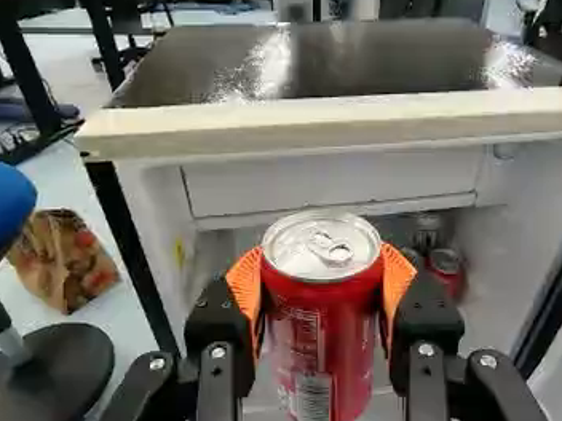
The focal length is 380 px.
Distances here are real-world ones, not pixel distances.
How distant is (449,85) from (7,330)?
3.061ft

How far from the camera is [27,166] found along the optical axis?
1964 mm

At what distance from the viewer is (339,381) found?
7.76 inches

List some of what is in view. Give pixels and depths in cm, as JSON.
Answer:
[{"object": "fridge", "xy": [352, 58], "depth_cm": 41.3}]

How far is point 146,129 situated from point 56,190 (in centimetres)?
171.9

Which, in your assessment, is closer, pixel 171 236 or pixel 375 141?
pixel 375 141

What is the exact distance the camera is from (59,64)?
135.02 inches

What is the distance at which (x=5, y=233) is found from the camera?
0.62 m

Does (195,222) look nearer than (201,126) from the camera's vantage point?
No

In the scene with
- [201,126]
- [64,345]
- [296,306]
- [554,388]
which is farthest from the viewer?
[64,345]

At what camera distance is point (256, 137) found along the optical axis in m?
0.28

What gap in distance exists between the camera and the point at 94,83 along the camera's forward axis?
298.1 cm

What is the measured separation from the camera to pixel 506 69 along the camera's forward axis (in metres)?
0.37

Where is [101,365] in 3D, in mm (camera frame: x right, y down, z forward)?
(-411, 360, 941)

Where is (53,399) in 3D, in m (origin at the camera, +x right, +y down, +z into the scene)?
(-0.484, 0.406, 0.882)

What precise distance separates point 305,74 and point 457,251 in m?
0.36

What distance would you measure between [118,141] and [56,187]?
68.42 inches

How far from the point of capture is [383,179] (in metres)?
0.39
